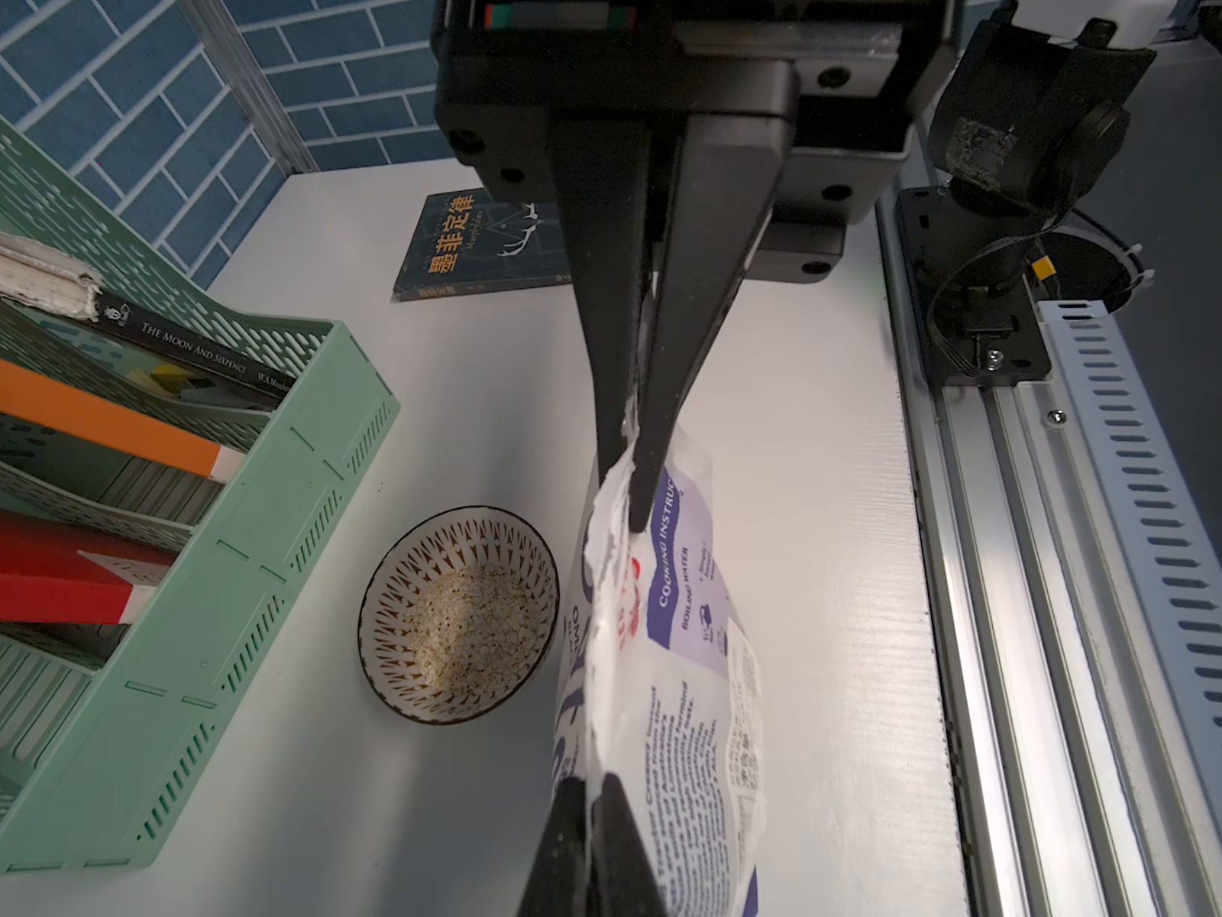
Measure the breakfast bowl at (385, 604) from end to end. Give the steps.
True size ≈ 10.5 cm
Endpoints: (391, 548), (525, 682)
Apparent size = sqrt((525 - 391)^2 + (682 - 548)^2) = 190 px
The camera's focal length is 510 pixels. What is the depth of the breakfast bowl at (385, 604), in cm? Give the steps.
Distance = focal length * true size / apparent size = 510 * 10.5 / 190 = 28.2 cm
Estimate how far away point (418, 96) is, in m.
0.618
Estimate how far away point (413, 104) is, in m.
0.627
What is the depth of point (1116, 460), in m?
0.303
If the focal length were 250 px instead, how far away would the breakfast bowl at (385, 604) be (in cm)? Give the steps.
Distance = focal length * true size / apparent size = 250 * 10.5 / 190 = 13.8 cm
